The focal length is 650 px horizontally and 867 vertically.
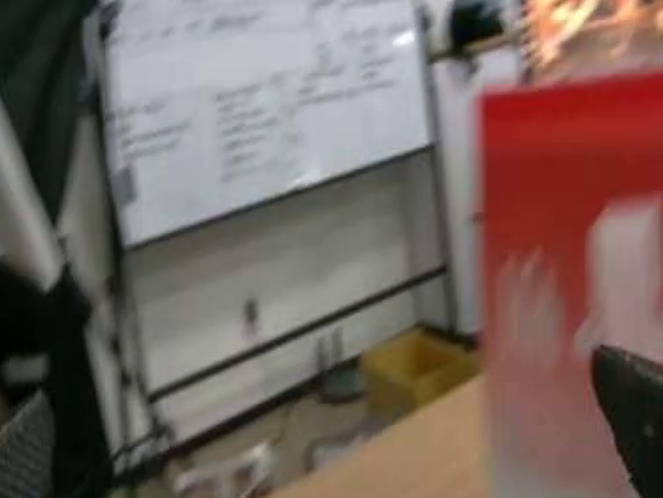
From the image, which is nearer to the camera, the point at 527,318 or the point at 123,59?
the point at 527,318

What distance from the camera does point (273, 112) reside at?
7.983ft

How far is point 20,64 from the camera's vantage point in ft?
3.509

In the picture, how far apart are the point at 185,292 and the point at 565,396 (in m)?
2.237

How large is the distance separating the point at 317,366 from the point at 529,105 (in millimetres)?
2508

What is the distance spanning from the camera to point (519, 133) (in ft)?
0.992

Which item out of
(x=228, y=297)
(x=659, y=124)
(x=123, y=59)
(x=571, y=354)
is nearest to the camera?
(x=659, y=124)

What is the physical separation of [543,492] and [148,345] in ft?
7.239

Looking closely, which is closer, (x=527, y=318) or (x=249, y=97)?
(x=527, y=318)

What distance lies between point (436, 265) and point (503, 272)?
270.2 centimetres

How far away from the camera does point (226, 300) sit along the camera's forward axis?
2.539m

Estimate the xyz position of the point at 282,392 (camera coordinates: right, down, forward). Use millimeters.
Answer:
(-209, 449, 2692)

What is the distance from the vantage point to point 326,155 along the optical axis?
255.4 cm

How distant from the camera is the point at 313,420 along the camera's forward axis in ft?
8.417

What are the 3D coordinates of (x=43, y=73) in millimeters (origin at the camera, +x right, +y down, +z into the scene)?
(-499, -228, 1097)

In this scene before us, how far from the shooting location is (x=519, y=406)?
33.7 cm

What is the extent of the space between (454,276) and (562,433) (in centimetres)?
259.8

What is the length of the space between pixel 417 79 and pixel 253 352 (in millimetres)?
1059

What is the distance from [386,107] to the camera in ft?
8.752

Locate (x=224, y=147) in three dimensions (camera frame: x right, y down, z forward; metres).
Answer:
(-0.393, -0.275, 2.351)

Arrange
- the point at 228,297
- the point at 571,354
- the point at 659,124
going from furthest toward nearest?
the point at 228,297 > the point at 571,354 > the point at 659,124

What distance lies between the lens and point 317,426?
2516 mm
